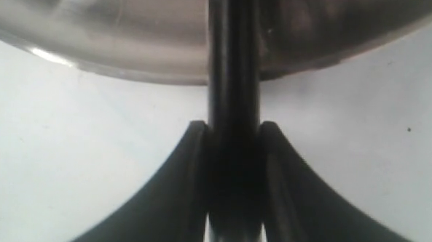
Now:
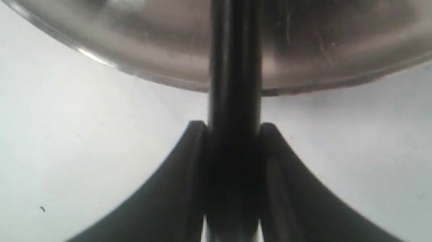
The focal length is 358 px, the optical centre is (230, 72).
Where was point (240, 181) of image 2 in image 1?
moved
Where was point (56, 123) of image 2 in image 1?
out of view
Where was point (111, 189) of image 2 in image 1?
[61, 191]
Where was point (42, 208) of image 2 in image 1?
out of view
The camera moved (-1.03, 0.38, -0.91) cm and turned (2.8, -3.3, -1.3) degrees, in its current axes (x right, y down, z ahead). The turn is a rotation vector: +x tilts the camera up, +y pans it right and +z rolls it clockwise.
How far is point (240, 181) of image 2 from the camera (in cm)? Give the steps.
Match in image 1: it moved, so can't triangulate
Estimated depth ≈ 10.9 cm
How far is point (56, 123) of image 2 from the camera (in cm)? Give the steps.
Match in image 1: out of view, so can't triangulate
Estimated depth ≈ 16.6 cm
